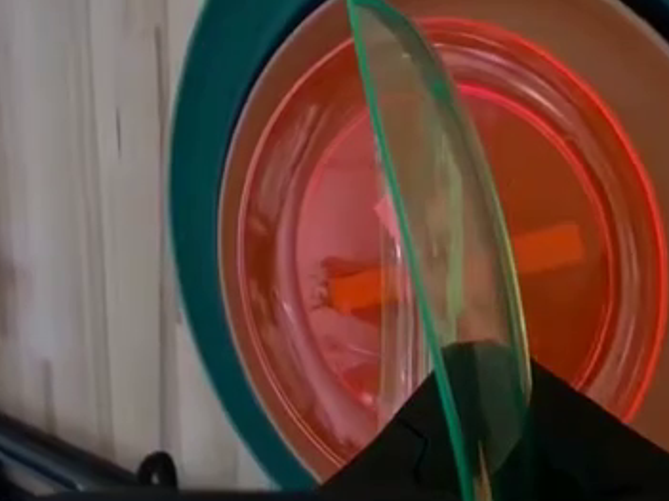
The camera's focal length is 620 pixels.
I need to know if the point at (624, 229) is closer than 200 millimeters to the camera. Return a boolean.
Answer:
True
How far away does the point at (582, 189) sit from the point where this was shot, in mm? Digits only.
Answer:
162
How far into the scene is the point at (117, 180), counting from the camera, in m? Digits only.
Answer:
0.350
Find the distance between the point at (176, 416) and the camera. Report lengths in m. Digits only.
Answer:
0.335
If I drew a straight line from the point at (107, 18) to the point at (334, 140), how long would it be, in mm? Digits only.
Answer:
194
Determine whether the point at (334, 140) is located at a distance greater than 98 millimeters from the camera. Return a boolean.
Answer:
True
